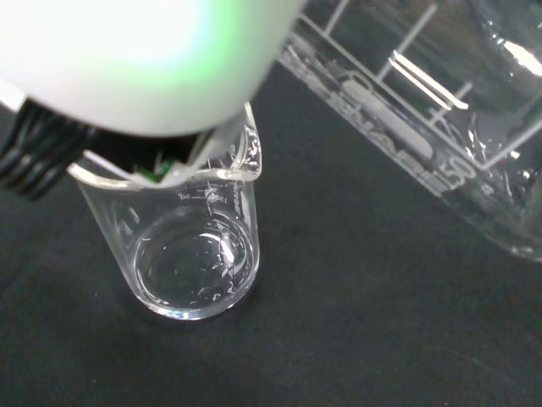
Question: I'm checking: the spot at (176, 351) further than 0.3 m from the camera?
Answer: no

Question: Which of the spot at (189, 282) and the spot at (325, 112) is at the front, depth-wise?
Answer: the spot at (189, 282)

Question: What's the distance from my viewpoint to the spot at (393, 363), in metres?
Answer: 0.215 m

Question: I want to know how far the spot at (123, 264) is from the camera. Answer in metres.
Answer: 0.238 m

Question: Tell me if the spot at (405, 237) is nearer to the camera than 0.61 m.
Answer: yes

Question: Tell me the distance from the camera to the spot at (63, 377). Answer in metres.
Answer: 0.218 m

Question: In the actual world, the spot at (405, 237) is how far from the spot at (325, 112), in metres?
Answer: 0.097 m

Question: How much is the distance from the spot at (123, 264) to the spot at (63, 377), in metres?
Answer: 0.052 m

